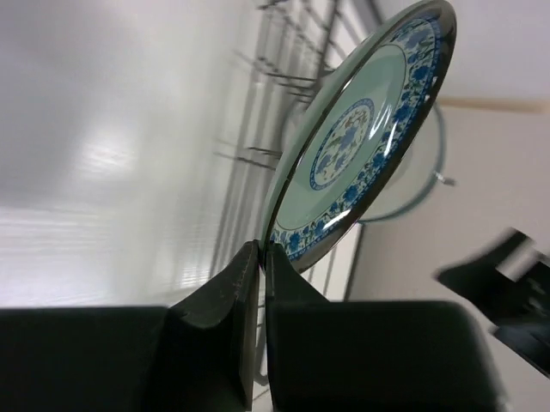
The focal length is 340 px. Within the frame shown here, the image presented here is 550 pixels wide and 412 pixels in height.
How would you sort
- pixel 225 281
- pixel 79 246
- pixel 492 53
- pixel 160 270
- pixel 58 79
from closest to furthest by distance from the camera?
pixel 225 281, pixel 58 79, pixel 79 246, pixel 160 270, pixel 492 53

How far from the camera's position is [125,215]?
0.278m

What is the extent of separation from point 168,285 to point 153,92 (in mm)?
185

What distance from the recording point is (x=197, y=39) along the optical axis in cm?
29.9

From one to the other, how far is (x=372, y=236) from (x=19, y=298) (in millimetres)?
1024

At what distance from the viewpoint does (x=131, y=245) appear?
0.289 metres

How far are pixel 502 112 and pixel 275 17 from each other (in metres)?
0.888

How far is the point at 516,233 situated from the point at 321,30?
1.215 feet

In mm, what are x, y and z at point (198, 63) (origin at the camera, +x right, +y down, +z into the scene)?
(-73, -131, 307)

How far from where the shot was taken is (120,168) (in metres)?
0.265

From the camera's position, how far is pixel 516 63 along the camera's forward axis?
0.747 meters

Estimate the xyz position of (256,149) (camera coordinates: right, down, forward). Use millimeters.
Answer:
(-26, -69, 413)

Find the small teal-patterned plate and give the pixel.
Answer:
[361, 146]

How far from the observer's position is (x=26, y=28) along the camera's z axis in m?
0.193

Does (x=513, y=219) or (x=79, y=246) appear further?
(x=513, y=219)

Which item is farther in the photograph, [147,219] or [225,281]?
[147,219]

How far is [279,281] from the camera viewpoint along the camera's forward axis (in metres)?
0.095

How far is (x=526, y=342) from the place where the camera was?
0.986 feet
